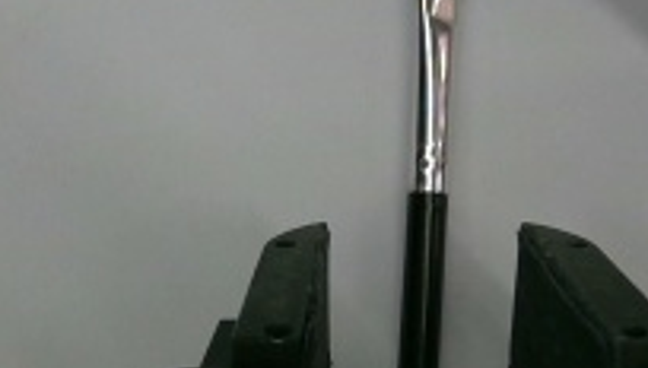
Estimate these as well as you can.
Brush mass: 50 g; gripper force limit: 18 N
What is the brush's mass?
50 g
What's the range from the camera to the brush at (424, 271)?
12.8 cm.
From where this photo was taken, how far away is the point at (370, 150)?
Depth: 13.4 cm.
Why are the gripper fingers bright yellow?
They aren't; they're black.
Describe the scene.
A thin brush with a black handle and a shiny silver metal ferrule lies on a plain grey surface. Two black gripper fingers reach in from the bottom of the view, one on either side of the handle. The top end of the brush runs out of the picture.
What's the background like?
A plain, smooth grey surface
